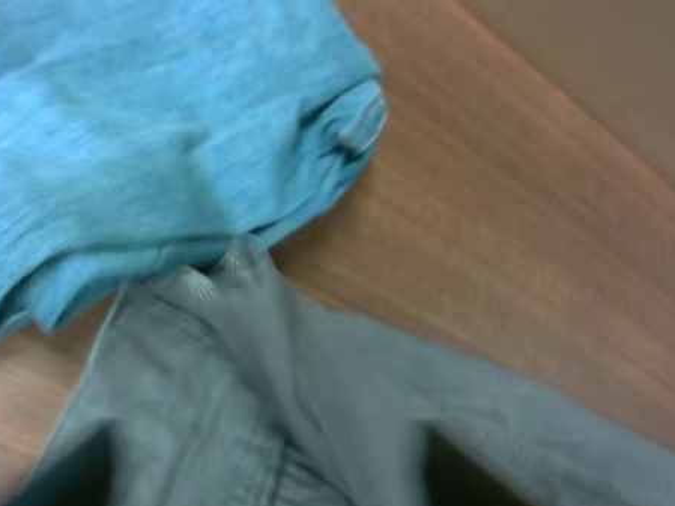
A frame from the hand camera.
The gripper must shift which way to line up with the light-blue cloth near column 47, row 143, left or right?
Left

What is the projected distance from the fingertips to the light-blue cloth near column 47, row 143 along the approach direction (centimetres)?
10.3 centimetres

